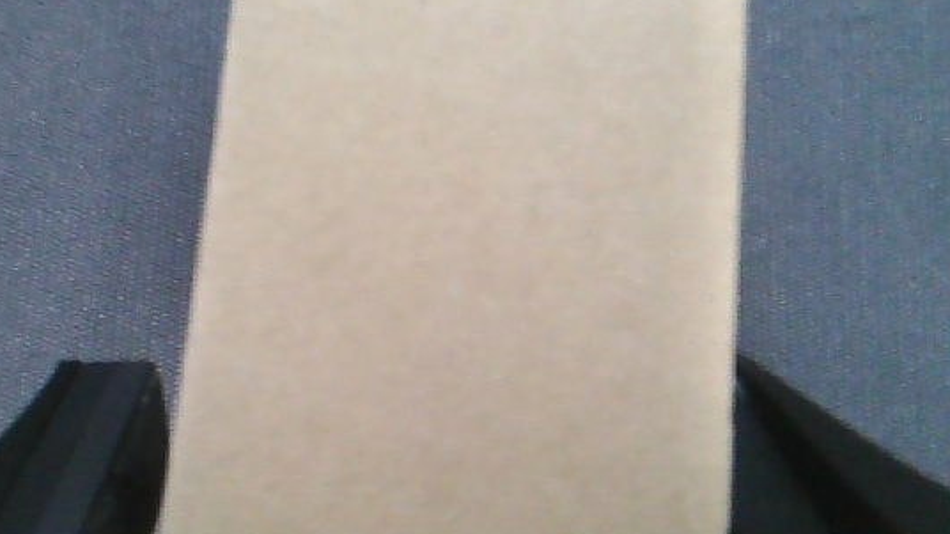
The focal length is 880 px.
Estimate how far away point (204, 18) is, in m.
0.244
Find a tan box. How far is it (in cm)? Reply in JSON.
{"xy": [475, 208], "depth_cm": 7.5}
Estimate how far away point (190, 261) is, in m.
0.228
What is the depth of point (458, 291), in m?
0.073
